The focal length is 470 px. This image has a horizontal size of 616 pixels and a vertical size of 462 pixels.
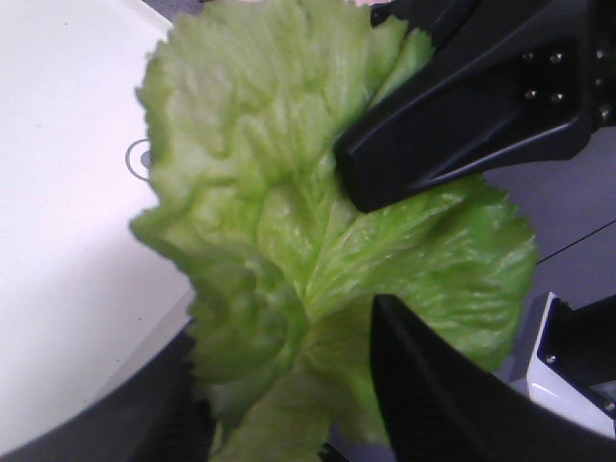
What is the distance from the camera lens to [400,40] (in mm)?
125

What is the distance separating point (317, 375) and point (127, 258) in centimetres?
18.1

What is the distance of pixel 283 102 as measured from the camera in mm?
112

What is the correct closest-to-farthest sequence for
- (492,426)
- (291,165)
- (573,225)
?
(492,426)
(291,165)
(573,225)

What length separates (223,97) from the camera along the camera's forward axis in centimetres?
9.6

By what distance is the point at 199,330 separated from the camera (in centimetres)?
8.4

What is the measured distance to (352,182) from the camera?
122 millimetres

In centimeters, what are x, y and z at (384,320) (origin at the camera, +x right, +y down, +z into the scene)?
(2.0, 2.3, 10.4)

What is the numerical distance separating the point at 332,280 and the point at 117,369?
0.162 m

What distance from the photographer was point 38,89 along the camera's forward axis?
1.033 feet

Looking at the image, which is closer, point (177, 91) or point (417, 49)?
point (177, 91)

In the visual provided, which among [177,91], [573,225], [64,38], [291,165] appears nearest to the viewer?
[177,91]

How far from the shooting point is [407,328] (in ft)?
0.319

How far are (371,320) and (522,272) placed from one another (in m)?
0.054

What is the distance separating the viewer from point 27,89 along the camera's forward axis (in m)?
0.313

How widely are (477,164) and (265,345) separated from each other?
7.8 centimetres

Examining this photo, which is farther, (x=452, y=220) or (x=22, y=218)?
(x=22, y=218)

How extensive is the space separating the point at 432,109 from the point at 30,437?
222mm

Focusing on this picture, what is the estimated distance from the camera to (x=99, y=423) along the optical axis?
0.068 meters

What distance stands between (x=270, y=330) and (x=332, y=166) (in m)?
0.049

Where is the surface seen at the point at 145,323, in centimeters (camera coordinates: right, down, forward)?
(-8.1, 6.1, 26.2)

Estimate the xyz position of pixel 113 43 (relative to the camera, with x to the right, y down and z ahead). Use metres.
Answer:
(-0.135, -0.126, 0.357)
